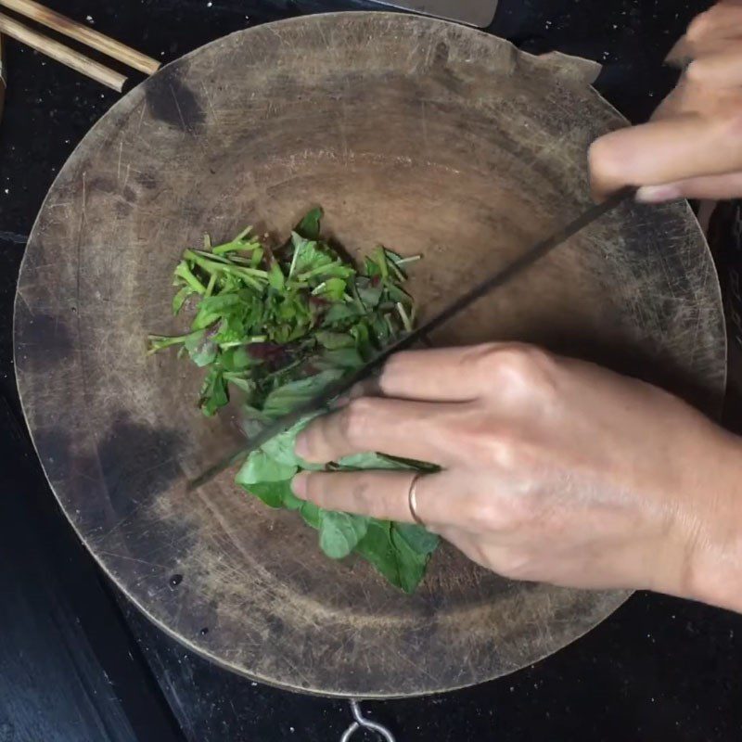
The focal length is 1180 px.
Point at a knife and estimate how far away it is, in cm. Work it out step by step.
Pixel: (420, 332)
Endpoints: (186, 488), (632, 187)
Size in pixels = √((632 − 186)² + (488 − 187)²) = 538 px
Actual size ≈ 21.5 cm
Distance = focal length × actual size ÷ size in pixels = 1180 × 21.5 ÷ 538 = 47.2 cm
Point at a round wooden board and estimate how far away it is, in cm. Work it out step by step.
Pixel: (377, 180)
Endpoints: (154, 620), (499, 41)
Size in pixels = √((499 − 154)² + (620 − 41)²) = 674 px
Actual size ≈ 27.2 cm
Distance = focal length × actual size ÷ size in pixels = 1180 × 27.2 ÷ 674 = 47.6 cm
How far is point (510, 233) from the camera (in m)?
0.497
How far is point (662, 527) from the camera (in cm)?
39.5
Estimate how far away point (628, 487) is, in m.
0.390
